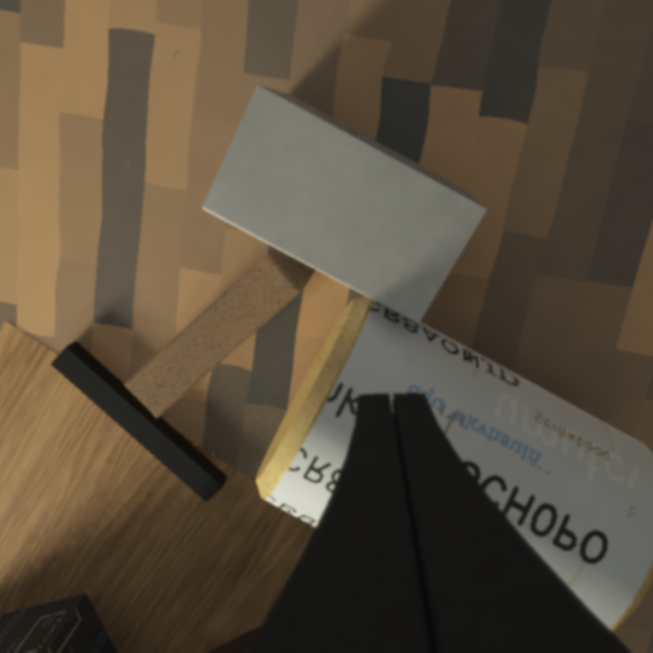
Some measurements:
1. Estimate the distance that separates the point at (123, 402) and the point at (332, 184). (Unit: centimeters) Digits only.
13.1
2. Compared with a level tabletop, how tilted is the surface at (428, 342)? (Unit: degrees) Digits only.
78
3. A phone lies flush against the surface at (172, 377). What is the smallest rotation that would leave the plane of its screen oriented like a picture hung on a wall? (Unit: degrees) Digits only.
90
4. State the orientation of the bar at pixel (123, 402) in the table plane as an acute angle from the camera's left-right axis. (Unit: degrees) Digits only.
44
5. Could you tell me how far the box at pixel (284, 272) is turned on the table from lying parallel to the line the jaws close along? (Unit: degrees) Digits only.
41
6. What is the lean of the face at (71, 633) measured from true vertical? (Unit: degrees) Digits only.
0
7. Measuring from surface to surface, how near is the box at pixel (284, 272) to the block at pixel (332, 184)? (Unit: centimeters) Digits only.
0.6
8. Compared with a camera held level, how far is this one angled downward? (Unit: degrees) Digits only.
71
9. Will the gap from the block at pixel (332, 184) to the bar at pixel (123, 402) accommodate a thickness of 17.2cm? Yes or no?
No
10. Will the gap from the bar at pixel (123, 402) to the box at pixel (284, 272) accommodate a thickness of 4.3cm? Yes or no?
No
